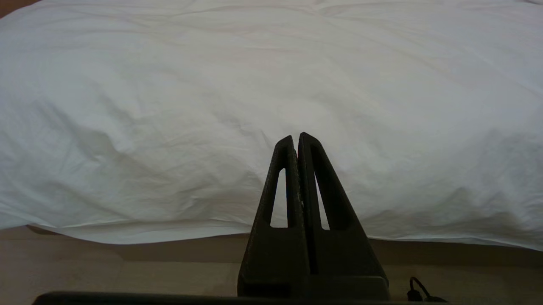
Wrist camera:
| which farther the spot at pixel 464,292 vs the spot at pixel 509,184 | the spot at pixel 464,292 |
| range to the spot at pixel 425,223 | 39.9 cm |
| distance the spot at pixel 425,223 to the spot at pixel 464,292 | 52.7 cm |
